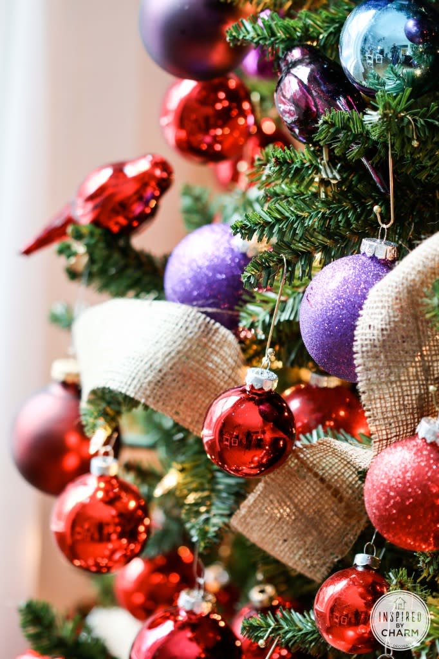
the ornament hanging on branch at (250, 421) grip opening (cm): 5
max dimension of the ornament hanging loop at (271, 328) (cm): 7
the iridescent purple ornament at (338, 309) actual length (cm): 7
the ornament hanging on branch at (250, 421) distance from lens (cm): 59
